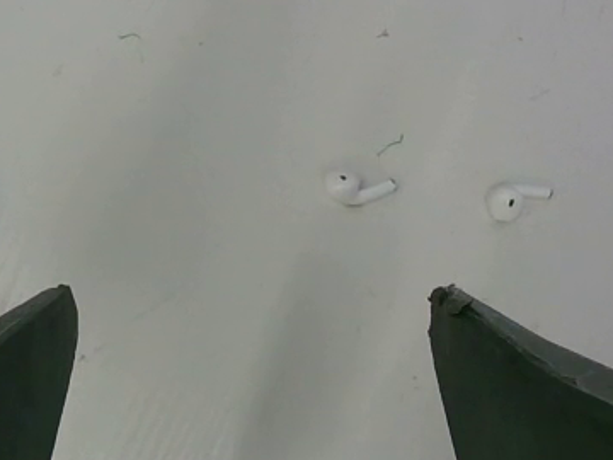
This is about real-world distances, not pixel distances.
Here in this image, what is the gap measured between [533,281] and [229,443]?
15.6 centimetres

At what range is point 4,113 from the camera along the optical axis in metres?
0.295

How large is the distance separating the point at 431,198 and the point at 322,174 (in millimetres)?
52

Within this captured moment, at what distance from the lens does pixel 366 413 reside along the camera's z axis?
28.8 centimetres

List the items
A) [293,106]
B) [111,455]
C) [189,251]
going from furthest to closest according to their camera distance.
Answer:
1. [293,106]
2. [189,251]
3. [111,455]

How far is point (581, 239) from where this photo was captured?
1.058ft

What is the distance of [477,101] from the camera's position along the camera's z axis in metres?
0.332

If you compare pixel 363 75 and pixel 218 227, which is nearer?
pixel 218 227

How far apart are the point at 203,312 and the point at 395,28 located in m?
0.171

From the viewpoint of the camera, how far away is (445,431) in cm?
29.1

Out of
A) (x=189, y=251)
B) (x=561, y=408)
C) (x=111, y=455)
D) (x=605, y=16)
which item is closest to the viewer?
(x=561, y=408)

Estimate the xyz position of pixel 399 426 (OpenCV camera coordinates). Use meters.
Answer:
(0.039, 0.084, 0.288)

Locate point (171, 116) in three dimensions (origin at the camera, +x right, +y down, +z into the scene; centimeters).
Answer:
(-6.3, -5.3, 30.6)

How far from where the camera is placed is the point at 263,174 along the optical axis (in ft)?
1.004

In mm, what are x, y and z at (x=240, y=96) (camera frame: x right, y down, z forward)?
(-31, -63, 314)

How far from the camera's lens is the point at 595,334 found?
31.2 centimetres

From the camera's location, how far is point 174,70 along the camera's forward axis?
0.312m

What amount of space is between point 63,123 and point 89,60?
34 mm

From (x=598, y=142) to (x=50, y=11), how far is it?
27.5cm

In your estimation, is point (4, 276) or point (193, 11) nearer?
point (4, 276)

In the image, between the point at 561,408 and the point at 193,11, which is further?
the point at 193,11

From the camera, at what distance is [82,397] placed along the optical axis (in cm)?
27.1

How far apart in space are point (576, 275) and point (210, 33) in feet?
0.681
